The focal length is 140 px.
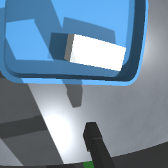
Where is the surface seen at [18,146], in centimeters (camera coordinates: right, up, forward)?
(-7.4, -7.6, 14.7)

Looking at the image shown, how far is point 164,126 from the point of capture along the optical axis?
26.3cm

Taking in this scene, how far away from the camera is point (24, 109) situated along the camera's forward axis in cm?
13.4

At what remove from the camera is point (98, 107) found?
170mm

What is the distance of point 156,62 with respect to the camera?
0.610 ft

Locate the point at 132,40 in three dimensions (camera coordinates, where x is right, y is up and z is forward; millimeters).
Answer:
(57, 48, 154)

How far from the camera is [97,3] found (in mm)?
124

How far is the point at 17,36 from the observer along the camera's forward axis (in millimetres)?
106

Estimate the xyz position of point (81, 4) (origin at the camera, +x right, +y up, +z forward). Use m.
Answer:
(0.002, 0.071, 0.119)

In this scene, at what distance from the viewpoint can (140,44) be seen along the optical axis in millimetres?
146

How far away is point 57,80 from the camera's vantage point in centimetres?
11.9

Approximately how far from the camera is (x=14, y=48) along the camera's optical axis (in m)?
0.108
